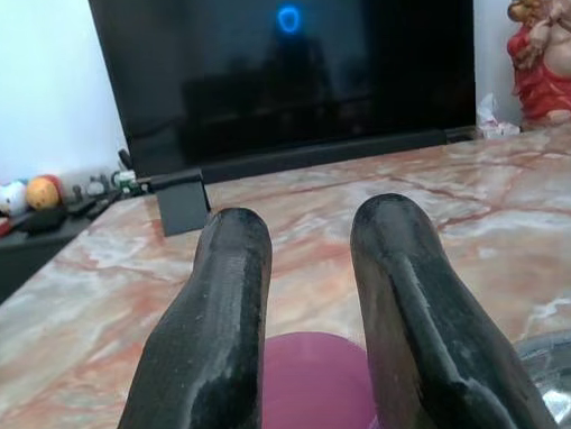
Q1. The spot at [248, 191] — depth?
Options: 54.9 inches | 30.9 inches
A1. 30.9 inches

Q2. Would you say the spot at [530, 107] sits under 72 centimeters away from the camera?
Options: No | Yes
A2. No

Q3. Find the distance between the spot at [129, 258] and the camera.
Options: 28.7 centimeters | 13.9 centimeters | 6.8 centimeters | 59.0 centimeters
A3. 59.0 centimeters

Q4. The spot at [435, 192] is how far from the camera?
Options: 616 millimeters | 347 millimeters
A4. 616 millimeters

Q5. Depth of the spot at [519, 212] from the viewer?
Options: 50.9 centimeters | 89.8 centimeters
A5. 50.9 centimeters

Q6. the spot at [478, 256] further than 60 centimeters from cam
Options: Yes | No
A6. No

